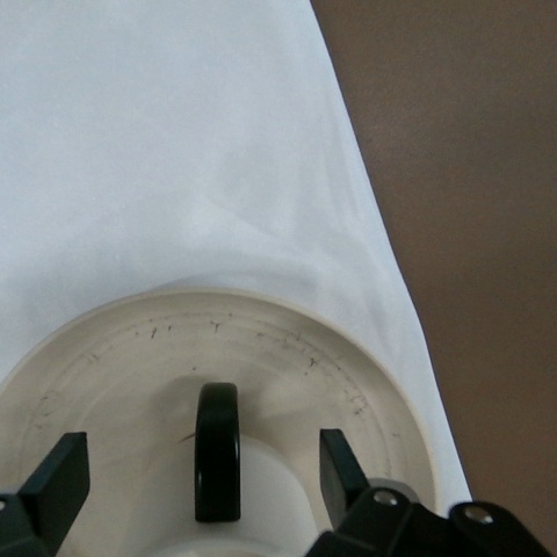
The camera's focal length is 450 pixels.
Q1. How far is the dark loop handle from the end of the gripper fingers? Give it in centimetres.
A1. around 0.6 cm

